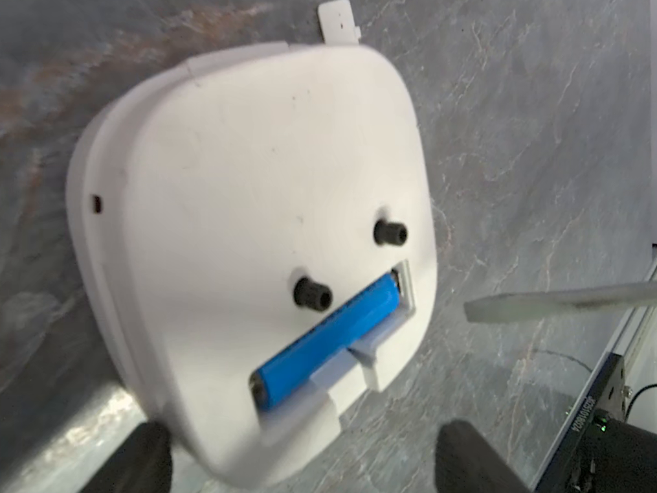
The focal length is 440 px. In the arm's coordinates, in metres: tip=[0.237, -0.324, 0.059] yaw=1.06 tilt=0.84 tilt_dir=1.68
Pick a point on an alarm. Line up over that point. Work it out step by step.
Alarm: at (261, 191)
Where the gripper would land: (278, 433)
Offset right in the picture ~ -0.007 m
Offset up in the picture ~ 0.051 m
Picture right, in the arm's axes = (cos(yaw), sin(yaw)) = (cos(1.06), sin(1.06)) = (0.489, 0.872)
Picture up, in the arm's axes = (-sin(yaw), cos(yaw)) = (-0.872, 0.489)
Move = offset right * picture right + offset up * picture up = -0.007 * (0.489, 0.872) + 0.051 * (-0.872, 0.489) = (-0.048, 0.019) m
New position = tip + move = (0.237, -0.324) + (-0.048, 0.019) = (0.189, -0.305) m
Distance to move = sqrt((-0.048)**2 + 0.019**2) = 0.052 m
Lined up to begin with (within 0.02 m)? 0.052 >= 0.02, so no
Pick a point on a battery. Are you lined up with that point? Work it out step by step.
Battery: at (326, 345)
Where the gripper would land: (278, 433)
Offset right in the picture ~ 0.016 m
Offset up in the picture ~ 0.015 m
Picture right, in the arm's axes = (cos(yaw), sin(yaw)) = (cos(1.06), sin(1.06)) = (0.489, 0.872)
Picture up, in the arm's axes = (-sin(yaw), cos(yaw)) = (-0.872, 0.489)
Move = offset right * picture right + offset up * picture up = 0.016 * (0.489, 0.872) + 0.015 * (-0.872, 0.489) = (-0.005, 0.021) m
New position = tip + move = (0.237, -0.324) + (-0.005, 0.021) = (0.232, -0.303) m
Distance to move = sqrt((-0.005)**2 + 0.021**2) = 0.022 m
Lined up (within 0.02 m)? 0.022 >= 0.02, so no
